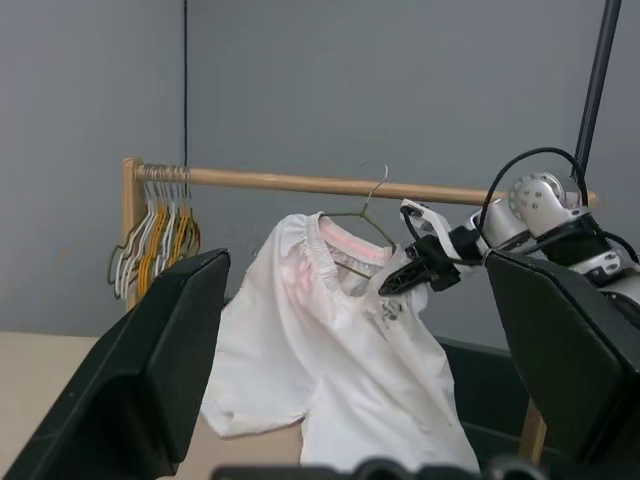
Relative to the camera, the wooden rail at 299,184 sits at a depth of 0.62 m.
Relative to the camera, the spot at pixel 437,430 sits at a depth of 0.50 m.
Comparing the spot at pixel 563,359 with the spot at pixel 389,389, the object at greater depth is the spot at pixel 389,389.
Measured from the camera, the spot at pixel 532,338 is 0.08 m away.
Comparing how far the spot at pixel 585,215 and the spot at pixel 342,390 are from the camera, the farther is the spot at pixel 342,390.
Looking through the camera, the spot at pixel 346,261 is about 0.55 m away.
